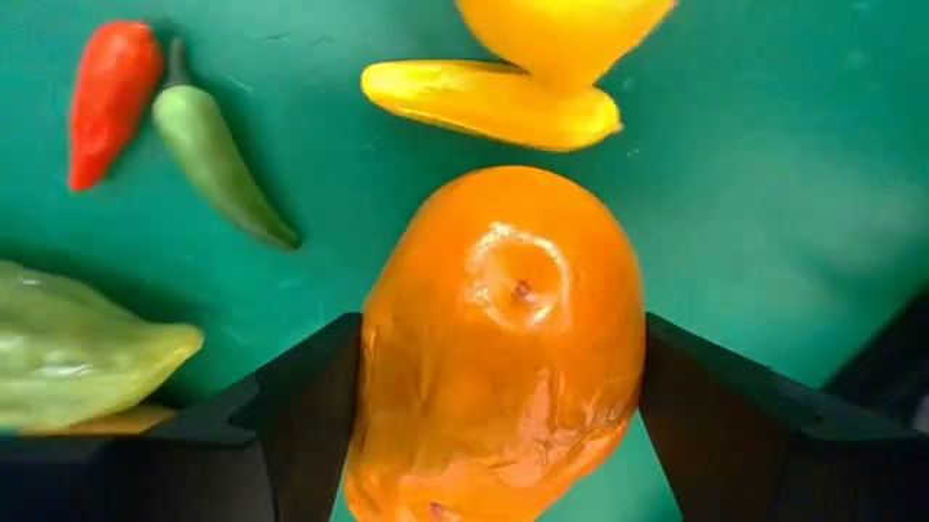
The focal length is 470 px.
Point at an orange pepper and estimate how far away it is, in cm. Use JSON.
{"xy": [501, 341], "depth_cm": 8.3}
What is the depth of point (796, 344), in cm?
15.3
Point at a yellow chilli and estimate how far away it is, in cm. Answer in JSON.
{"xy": [486, 105], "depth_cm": 11.9}
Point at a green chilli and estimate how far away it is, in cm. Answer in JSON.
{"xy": [219, 151], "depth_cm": 13.0}
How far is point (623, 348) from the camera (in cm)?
9.0
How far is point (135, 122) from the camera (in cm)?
13.6
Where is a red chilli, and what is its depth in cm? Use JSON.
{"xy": [115, 93], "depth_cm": 12.5}
